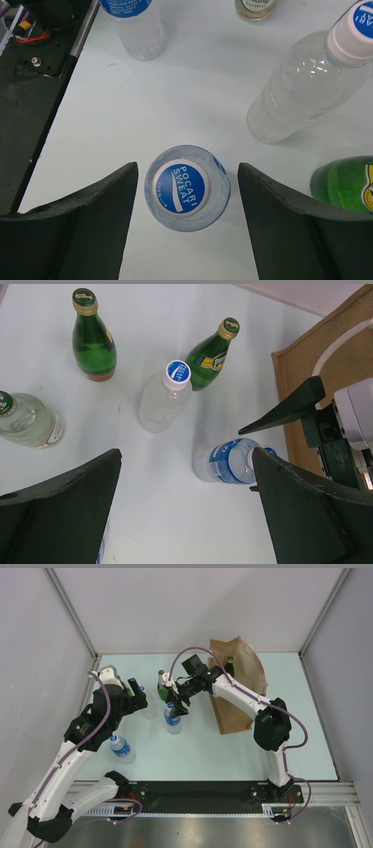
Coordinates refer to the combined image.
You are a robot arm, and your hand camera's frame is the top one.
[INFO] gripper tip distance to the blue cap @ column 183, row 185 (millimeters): 36
